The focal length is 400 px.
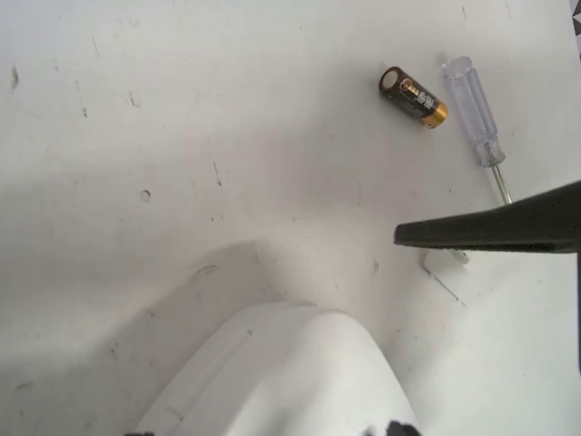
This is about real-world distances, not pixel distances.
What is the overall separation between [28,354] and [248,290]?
78 mm

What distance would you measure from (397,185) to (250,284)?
4.69 inches

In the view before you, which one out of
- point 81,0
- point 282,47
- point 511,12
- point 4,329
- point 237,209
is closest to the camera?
point 4,329

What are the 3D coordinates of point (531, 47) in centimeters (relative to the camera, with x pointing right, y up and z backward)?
(22.7, 15.6, -42.9)

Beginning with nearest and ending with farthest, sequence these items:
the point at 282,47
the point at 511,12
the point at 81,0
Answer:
the point at 81,0, the point at 282,47, the point at 511,12

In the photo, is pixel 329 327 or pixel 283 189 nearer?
pixel 329 327

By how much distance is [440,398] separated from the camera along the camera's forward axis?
0.25 m

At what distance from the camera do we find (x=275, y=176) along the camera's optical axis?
0.557ft

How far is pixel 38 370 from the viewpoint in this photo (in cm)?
9.8

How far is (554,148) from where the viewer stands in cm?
45.9

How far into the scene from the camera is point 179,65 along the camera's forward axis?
140mm

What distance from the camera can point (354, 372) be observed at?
0.13 meters

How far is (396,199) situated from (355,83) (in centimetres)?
6.4

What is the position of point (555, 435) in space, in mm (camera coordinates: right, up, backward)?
(202, -158, -357)

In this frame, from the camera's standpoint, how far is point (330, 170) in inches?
7.79

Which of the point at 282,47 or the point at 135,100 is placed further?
the point at 282,47

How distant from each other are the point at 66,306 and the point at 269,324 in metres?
0.06

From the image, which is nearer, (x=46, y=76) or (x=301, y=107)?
(x=46, y=76)

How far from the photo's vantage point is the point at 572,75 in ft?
1.82

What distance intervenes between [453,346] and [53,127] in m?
0.25

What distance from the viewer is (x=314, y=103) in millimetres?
194

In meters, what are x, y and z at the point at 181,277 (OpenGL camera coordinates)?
(-0.038, -0.019, -0.133)

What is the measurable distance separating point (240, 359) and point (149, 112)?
0.08 metres
